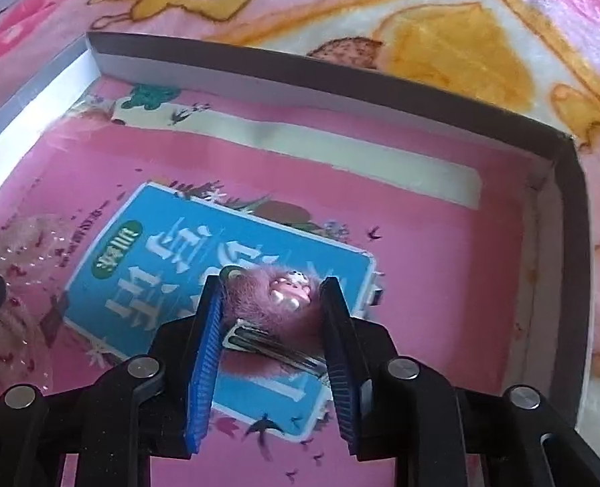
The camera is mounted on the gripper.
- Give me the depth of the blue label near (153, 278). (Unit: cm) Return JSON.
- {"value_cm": 16.9}
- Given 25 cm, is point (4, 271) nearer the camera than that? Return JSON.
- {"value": true}
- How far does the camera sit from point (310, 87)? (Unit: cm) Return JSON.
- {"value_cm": 20.6}
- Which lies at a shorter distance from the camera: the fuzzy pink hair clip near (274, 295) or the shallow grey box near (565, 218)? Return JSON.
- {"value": "fuzzy pink hair clip"}
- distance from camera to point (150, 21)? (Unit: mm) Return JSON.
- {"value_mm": 295}
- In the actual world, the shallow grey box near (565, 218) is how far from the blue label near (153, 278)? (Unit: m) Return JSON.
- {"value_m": 0.183}
